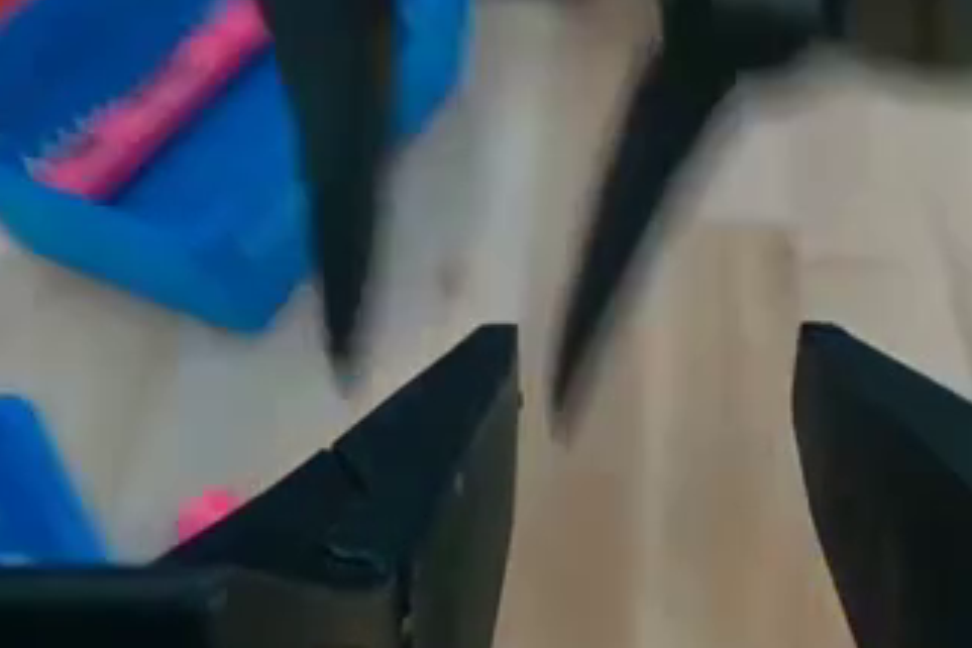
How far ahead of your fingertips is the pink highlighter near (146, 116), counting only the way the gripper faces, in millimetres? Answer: 205 mm.
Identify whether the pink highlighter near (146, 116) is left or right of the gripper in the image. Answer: Left.
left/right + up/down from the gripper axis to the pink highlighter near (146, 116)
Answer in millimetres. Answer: Left by 147 mm, then down by 25 mm.
